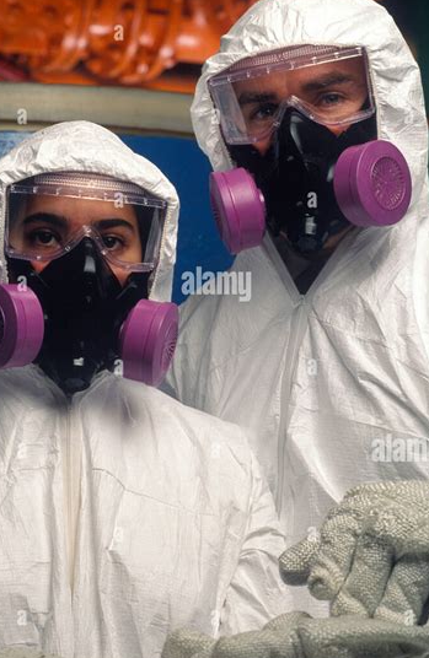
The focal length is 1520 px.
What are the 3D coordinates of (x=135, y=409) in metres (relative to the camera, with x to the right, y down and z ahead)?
(-0.14, 0.15, 2.79)

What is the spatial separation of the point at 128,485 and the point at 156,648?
0.29 m

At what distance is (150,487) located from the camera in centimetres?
269

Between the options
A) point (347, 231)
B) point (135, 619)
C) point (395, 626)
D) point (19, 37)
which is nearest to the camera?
point (395, 626)

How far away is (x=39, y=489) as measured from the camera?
263 cm

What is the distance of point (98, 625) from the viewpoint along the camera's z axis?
8.37 feet

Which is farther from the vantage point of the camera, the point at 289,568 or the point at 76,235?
the point at 76,235

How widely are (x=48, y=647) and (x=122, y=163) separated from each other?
0.86 m

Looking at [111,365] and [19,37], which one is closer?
[111,365]

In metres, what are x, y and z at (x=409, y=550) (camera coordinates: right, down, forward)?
(0.27, 0.30, 2.09)

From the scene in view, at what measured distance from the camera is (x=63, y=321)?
8.65 feet

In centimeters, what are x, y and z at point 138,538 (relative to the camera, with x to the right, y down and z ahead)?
(-13, 36, 263)

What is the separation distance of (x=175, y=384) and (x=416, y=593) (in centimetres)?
118

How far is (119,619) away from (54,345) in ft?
1.58

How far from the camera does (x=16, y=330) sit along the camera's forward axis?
254 centimetres

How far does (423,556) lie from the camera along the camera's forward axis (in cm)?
210

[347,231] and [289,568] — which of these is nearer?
[289,568]

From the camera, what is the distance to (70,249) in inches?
104

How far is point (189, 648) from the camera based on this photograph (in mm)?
2198

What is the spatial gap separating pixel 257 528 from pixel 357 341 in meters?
0.49

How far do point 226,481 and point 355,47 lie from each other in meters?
0.93

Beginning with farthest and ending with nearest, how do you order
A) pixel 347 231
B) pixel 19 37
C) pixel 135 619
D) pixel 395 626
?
pixel 19 37, pixel 347 231, pixel 135 619, pixel 395 626

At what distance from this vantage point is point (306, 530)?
9.52ft
